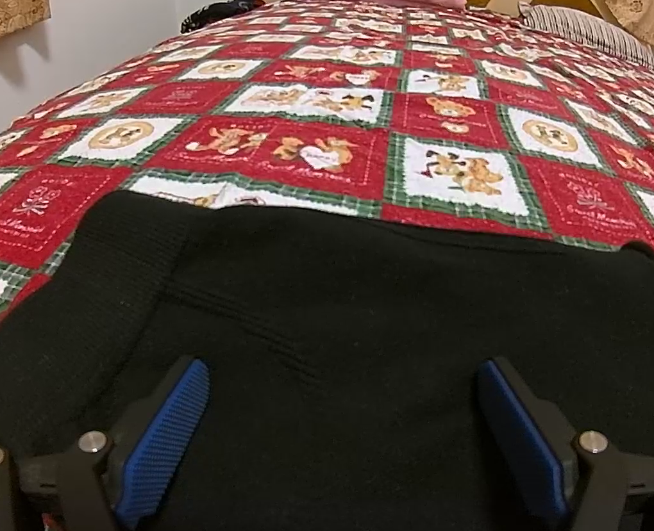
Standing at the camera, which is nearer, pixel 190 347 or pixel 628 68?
pixel 190 347

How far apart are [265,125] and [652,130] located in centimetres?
48.2

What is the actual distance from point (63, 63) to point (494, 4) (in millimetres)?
1775

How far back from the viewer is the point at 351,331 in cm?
11.8

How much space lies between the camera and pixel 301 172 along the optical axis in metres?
0.225

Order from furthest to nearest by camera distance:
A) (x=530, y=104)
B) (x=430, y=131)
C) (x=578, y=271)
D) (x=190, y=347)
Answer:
(x=530, y=104) → (x=430, y=131) → (x=578, y=271) → (x=190, y=347)

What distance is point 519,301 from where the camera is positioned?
128mm

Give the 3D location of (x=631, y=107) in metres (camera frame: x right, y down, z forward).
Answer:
(0.463, -0.238, 0.428)

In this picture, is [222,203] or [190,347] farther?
[222,203]

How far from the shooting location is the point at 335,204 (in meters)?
0.200

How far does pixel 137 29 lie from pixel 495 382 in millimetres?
1932

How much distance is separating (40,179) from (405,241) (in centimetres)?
25.1

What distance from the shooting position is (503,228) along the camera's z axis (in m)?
0.187

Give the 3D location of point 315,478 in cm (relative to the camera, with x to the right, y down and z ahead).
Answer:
(-0.3, 5.3, 8.8)

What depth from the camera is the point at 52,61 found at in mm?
1015

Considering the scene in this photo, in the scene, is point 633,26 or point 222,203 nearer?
point 222,203

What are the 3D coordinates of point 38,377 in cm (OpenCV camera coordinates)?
(-9.3, 3.7, 9.8)

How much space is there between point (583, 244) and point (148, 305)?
20.8 cm

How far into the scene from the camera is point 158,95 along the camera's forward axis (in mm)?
344

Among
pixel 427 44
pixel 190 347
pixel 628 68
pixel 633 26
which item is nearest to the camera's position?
pixel 190 347

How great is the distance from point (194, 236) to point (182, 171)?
0.355ft

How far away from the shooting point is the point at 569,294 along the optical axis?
0.129 meters

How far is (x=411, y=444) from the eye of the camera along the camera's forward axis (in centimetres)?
9.4
